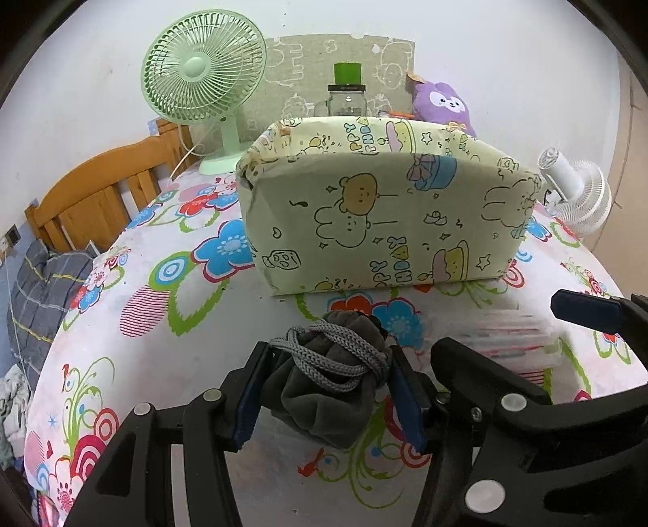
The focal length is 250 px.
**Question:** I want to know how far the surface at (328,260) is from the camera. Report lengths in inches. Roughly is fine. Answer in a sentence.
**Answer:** It's about 6 inches away.

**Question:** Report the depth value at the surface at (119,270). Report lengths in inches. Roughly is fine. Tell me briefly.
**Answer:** 8 inches or so.

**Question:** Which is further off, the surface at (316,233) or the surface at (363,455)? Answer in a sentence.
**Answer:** The surface at (316,233) is farther.

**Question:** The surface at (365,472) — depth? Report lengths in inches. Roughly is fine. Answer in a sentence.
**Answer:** Its depth is about 4 inches.

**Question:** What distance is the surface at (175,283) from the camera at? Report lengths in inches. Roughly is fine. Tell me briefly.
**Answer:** Around 8 inches.

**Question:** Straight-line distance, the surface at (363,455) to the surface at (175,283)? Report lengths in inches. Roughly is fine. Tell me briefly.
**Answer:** Best guess: 8 inches.

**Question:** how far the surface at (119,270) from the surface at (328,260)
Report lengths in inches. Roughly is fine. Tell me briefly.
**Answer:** Best guess: 10 inches.

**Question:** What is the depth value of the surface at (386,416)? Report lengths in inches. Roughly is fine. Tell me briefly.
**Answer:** About 5 inches.

